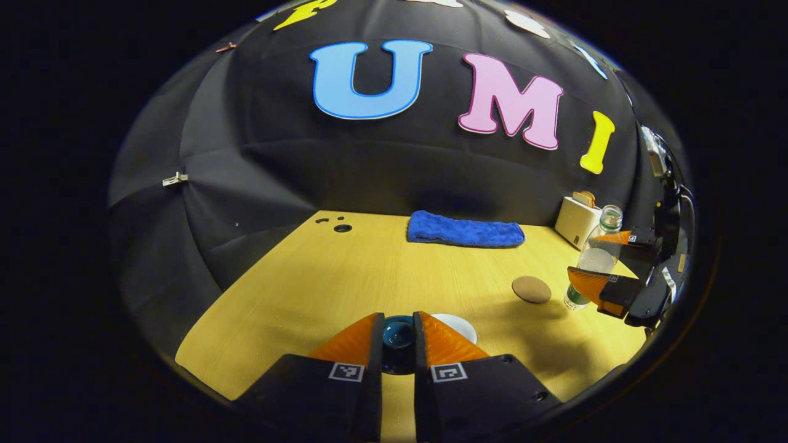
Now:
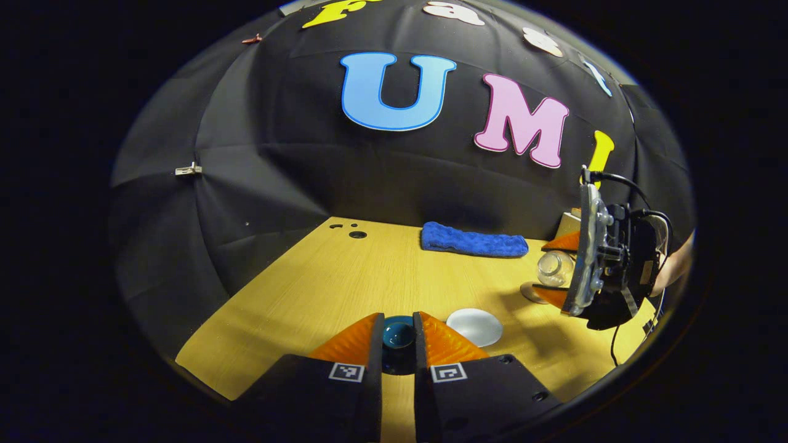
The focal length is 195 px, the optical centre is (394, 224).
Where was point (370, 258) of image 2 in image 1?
[354, 252]
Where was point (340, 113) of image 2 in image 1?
[314, 106]
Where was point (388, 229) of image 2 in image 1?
[375, 221]
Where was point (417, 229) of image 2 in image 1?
[405, 219]
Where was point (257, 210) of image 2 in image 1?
[245, 211]
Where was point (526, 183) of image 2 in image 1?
[521, 166]
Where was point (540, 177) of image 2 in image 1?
[536, 159]
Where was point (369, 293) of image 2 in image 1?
[350, 290]
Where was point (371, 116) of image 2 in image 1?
[345, 106]
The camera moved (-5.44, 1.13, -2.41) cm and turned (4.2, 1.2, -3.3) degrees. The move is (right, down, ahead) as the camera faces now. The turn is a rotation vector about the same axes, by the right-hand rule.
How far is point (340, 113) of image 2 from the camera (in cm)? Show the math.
Same point in image 1: (314, 106)
Lens distortion: too large to triangulate
Estimated depth ~ 47.1 cm
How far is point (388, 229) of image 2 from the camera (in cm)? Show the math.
Same point in image 1: (375, 221)
Lens distortion: small
Corrected for the turn = (375, 221) rotated by (-4.2, -1.2, 3.3) degrees = (371, 234)
Shift in x = 371 - 388 = -17 px
Pixels from centre = 371 - 394 = -23 px
Depth = (focal length * move right - pixels from centre * move ahead) / shift = (195 * (-5.44) - (-23) * (-2.41)) / (-17) = (-1060.8 - 55.43) / (-17) = -1116.23 / (-17) = 65.7 cm
